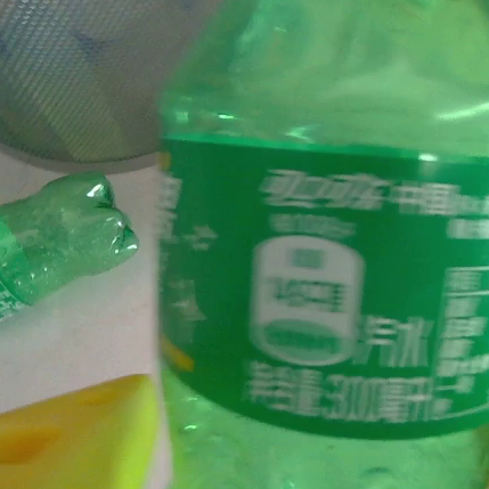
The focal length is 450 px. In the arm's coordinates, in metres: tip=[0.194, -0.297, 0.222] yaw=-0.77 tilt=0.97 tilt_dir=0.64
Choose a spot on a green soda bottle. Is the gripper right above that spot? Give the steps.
Green soda bottle: at (9, 255)
Going straight down, the gripper lands at: (315, 396)
Error right in the picture ≈ -0.132 m
Error up in the picture ≈ 0.089 m
Picture right, in the arm's axes = (cos(yaw), sin(yaw)) = (cos(-0.77), sin(-0.77)) = (0.718, -0.696)
Picture up, in the arm's axes = (-sin(yaw), cos(yaw)) = (0.696, 0.718)
Move = error right * picture right + error up * picture up = -0.132 * (0.718, -0.696) + 0.089 * (0.696, 0.718) = (-0.033, 0.156) m
New position = tip + move = (0.194, -0.297) + (-0.033, 0.156) = (0.161, -0.141) m
Distance to move = sqrt((-0.033)^2 + 0.156^2) = 0.159 m
Lined up (within 0.02 m)? 0.159 >= 0.02, so no
